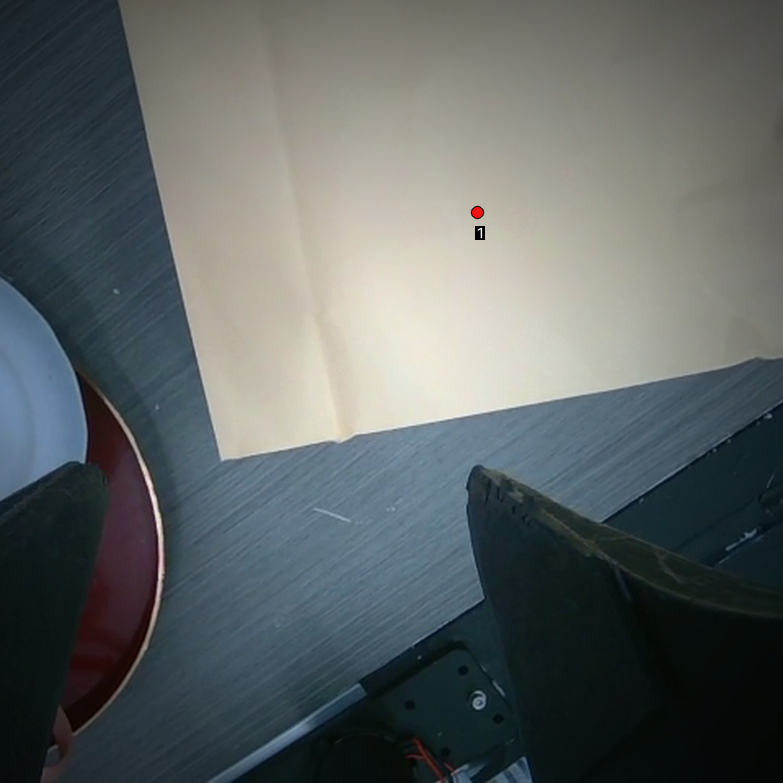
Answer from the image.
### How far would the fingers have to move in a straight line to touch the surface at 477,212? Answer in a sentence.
The surface at 477,212 is 0.165 m away.

